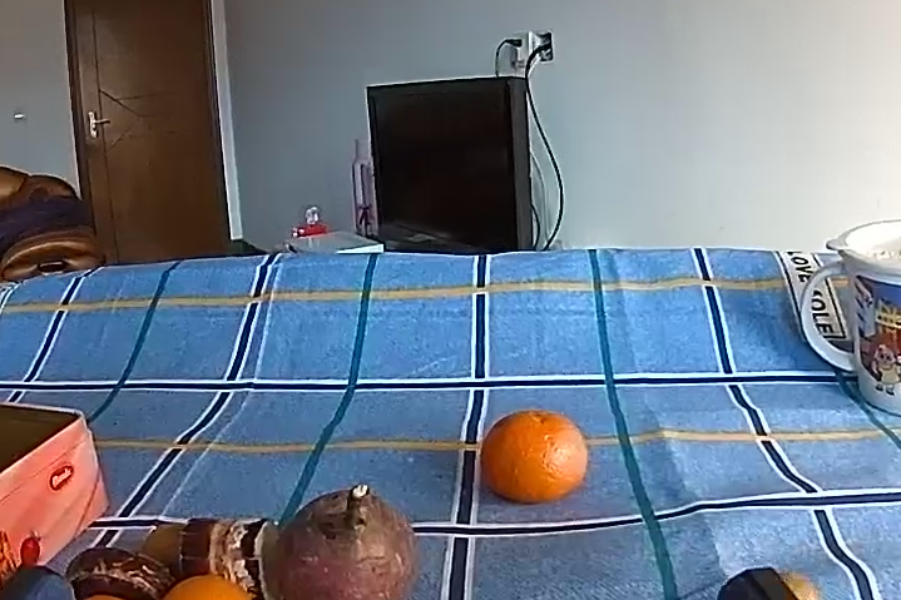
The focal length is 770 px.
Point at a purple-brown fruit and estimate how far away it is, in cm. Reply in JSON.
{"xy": [346, 564], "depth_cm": 24.2}
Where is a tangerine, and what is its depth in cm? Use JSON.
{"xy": [534, 451], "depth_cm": 32.4}
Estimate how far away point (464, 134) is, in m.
1.85
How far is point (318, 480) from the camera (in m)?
0.36
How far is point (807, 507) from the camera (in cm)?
29.1
